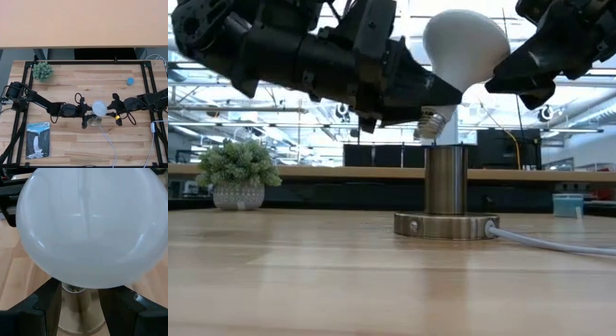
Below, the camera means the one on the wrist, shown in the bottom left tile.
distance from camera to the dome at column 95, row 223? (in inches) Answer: ~2.9 inches
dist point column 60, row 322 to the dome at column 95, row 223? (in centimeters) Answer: ~19.6 centimeters
